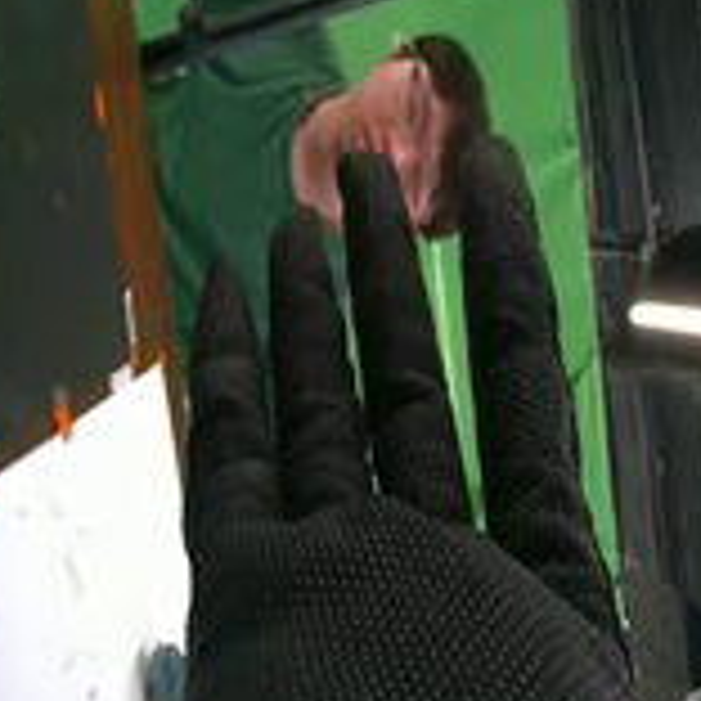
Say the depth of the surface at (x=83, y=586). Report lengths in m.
approximately 0.29 m

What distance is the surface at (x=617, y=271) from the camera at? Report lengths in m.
approximately 2.69 m

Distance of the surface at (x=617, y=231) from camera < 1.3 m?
no

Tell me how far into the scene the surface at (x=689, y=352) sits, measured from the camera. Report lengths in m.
approximately 2.24 m

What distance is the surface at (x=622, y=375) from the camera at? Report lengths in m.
approximately 2.72 m

